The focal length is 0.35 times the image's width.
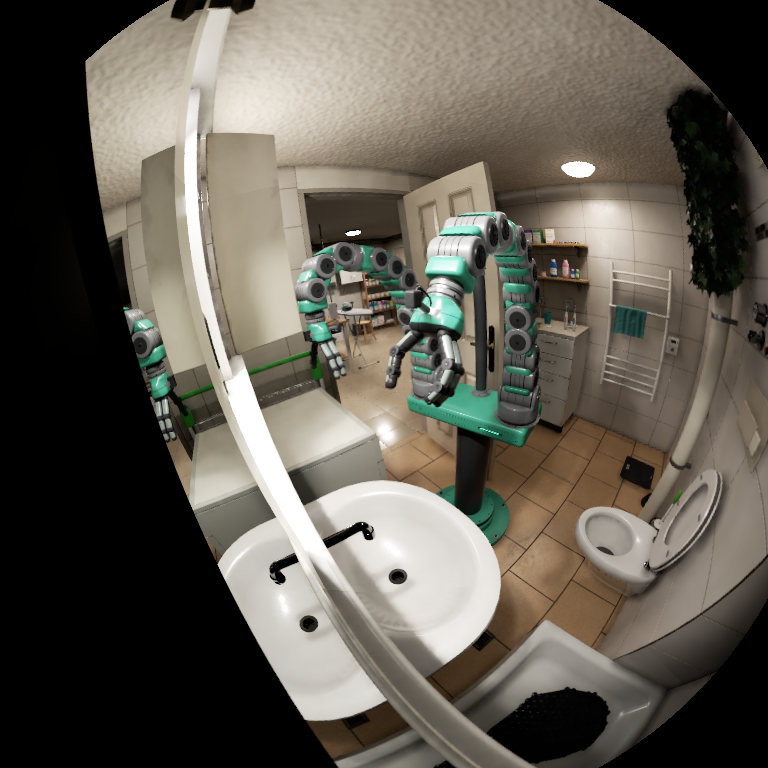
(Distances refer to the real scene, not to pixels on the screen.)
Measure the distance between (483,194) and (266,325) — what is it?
3.879 feet

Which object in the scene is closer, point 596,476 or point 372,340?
point 596,476

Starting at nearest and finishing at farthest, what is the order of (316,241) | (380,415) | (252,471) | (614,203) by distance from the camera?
(252,471) < (614,203) < (380,415) < (316,241)

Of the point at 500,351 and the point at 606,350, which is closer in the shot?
the point at 500,351

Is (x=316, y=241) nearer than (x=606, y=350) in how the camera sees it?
No

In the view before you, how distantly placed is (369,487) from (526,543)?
1153 millimetres

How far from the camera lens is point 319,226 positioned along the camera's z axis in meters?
3.422

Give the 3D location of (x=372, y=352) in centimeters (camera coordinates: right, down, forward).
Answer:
(-21.4, -58.6, 490.8)

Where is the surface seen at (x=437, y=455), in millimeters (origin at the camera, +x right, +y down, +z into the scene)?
(435, 581, 2073)

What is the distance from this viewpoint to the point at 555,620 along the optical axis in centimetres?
70.9

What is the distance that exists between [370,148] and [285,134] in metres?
0.517

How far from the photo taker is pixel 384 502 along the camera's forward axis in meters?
0.711

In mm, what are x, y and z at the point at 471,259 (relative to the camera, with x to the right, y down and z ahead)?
(135, -193, 365)

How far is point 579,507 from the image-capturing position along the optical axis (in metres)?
1.277

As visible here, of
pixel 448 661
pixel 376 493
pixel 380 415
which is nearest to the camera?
pixel 448 661

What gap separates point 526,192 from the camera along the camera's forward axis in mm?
1758

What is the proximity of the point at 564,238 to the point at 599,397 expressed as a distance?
1.466 meters

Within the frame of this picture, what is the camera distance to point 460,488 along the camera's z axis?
1279 millimetres

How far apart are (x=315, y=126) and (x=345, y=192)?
23.86 inches

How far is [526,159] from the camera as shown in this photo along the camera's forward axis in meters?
1.115

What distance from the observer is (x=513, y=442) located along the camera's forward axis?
880mm

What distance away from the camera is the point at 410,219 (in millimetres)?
1577

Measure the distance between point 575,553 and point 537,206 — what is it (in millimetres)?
2696
